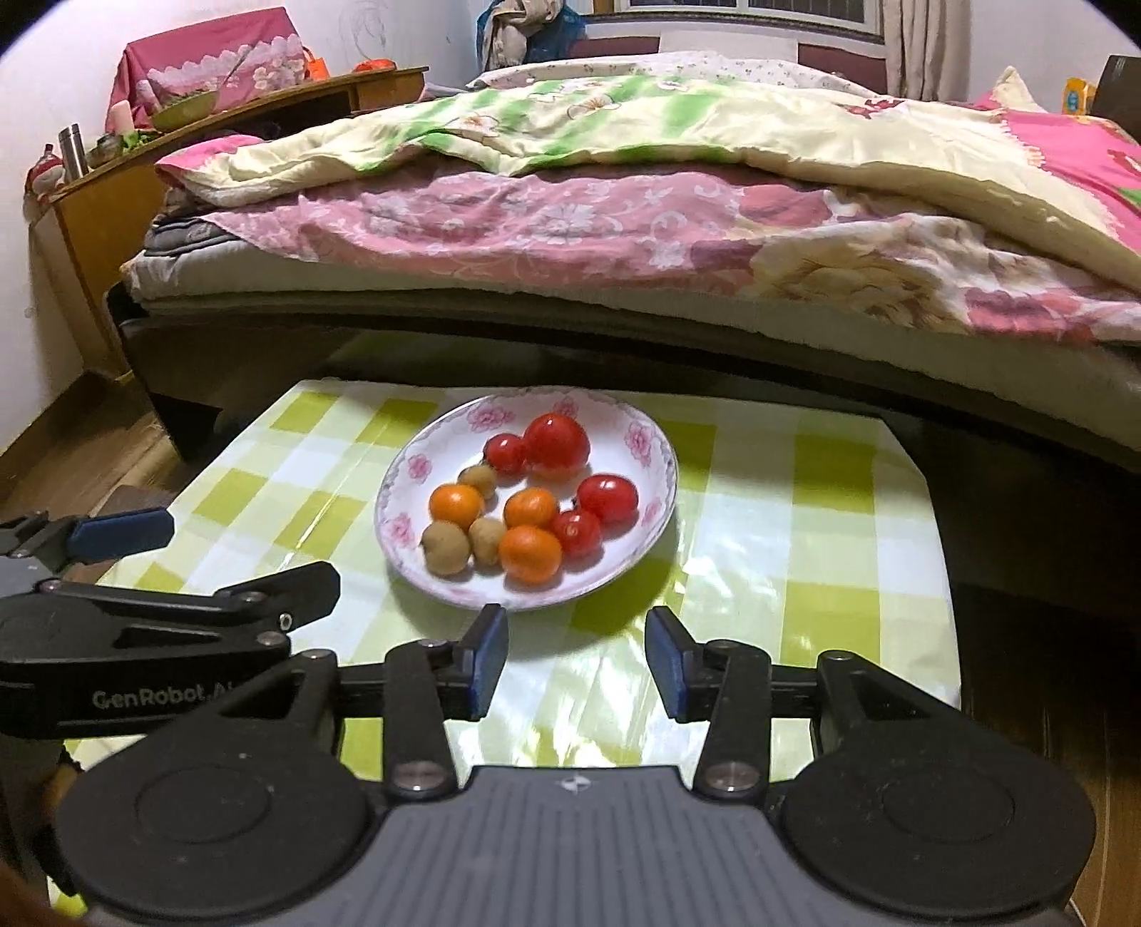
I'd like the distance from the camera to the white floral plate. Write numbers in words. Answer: Thirty-four centimetres.
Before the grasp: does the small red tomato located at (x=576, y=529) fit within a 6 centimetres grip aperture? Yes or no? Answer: Yes.
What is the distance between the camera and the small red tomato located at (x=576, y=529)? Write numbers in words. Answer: Twenty-eight centimetres.
